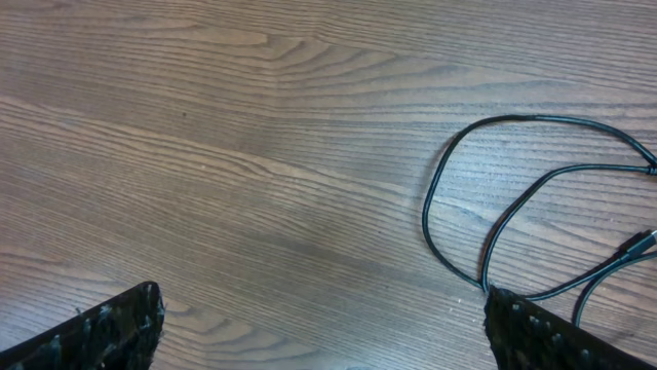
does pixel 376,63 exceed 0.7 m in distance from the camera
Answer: no
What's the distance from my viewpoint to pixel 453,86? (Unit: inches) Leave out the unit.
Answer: 11.9
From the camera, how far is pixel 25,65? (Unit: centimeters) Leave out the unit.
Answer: 39.4
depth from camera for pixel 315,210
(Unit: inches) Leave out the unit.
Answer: 12.5
